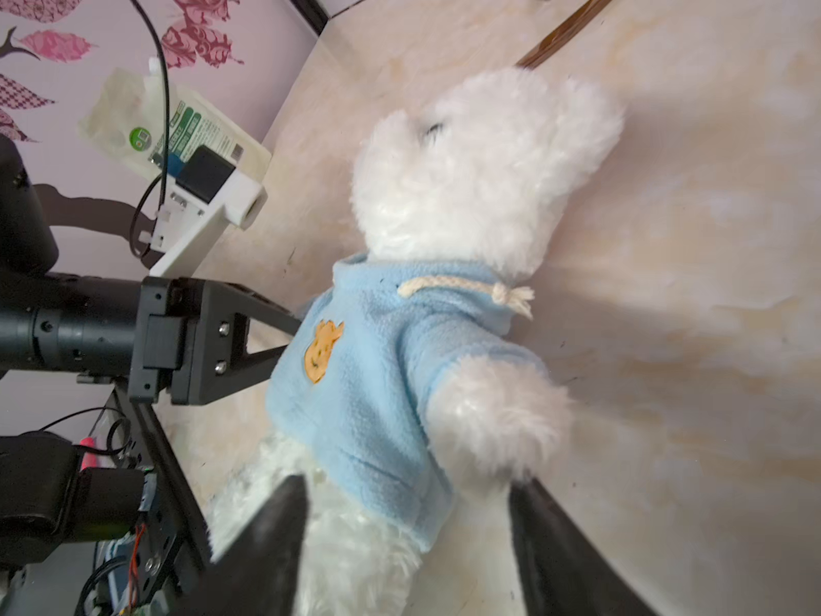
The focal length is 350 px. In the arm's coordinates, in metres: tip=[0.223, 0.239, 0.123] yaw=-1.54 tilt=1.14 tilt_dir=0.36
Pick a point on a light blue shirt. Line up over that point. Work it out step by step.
Light blue shirt: at (356, 416)
Spot straight below the gripper: (533, 506)
Error right in the picture: about -0.031 m
Error up in the picture: about 0.026 m
Picture right, in the arm's axes = (cos(yaw), sin(yaw)) = (cos(-1.54), sin(-1.54)) = (0.031, -1.000)
Picture up, in the arm's axes = (-sin(yaw), cos(yaw)) = (1.000, 0.031)
Move = error right * picture right + error up * picture up = -0.031 * (0.031, -1.000) + 0.026 * (1.000, 0.031) = (0.025, 0.032) m
New position = tip + move = (0.223, 0.239) + (0.025, 0.032) = (0.248, 0.271) m
Distance to move = sqrt(0.025^2 + 0.032^2) = 0.041 m
Lined up before moving (within 0.02 m)? 0.041 >= 0.02, so no
